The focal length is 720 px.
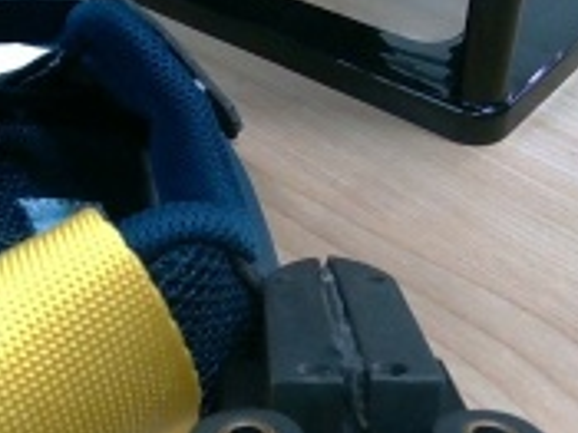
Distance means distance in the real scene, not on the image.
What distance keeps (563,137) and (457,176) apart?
0.043 meters

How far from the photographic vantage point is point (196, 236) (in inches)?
3.73

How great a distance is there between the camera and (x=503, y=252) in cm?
21.4

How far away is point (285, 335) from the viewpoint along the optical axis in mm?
87

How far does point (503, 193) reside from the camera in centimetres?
23.2

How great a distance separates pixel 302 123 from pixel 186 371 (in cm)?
18.0

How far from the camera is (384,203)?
23.1 cm

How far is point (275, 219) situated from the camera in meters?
0.228

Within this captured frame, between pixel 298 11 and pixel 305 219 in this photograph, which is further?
pixel 298 11

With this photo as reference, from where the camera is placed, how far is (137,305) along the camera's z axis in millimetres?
91

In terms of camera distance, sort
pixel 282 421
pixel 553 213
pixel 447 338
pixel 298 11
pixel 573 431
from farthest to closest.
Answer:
pixel 298 11, pixel 553 213, pixel 447 338, pixel 573 431, pixel 282 421

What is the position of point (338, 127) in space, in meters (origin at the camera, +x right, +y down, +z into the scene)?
(0.018, -0.031, 0.262)

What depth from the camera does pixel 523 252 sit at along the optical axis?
21.3cm

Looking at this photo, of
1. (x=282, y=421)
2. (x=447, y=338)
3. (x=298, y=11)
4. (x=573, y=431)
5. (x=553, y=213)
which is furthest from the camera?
(x=298, y=11)

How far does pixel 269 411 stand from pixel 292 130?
19.4 centimetres

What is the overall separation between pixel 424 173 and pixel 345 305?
151 millimetres

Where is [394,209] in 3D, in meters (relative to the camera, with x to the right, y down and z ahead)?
(0.033, -0.002, 0.229)

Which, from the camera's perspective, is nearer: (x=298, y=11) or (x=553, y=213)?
(x=553, y=213)

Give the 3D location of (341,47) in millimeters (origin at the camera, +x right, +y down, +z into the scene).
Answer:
(20, -62, 276)

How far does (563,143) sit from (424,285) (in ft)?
0.267

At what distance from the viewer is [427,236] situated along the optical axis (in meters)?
0.220

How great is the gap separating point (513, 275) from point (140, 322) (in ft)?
0.470

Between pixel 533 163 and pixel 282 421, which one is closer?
pixel 282 421
